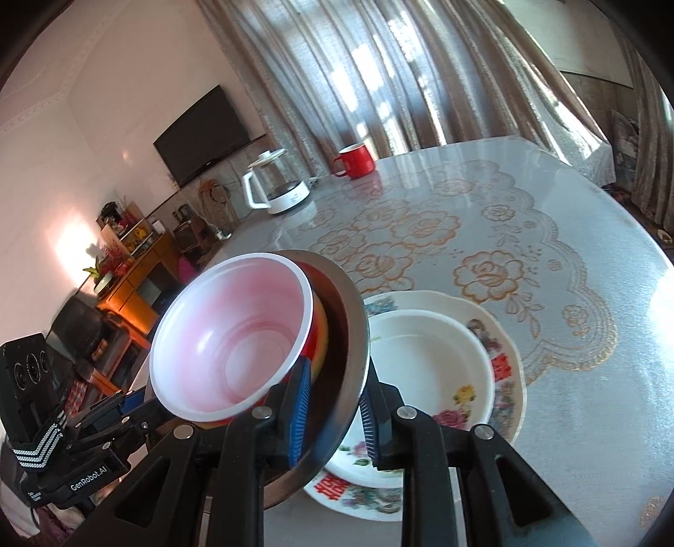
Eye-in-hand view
(1) what is distance of pixel (235, 151) to the camera
Measure in centimeters. Tell me briefly.
Solution: The camera is separated from pixel (235, 151) by 187.3 cm.
(2) what is distance of pixel (521, 229) to the camera
Measure in centimeters. Tell me briefly.
Solution: The camera is separated from pixel (521, 229) by 29.0 cm.
(3) what is distance of pixel (358, 220) to the camera
Measure in centimeters. Tell me briefly.
Solution: The camera is separated from pixel (358, 220) by 49.2 cm.
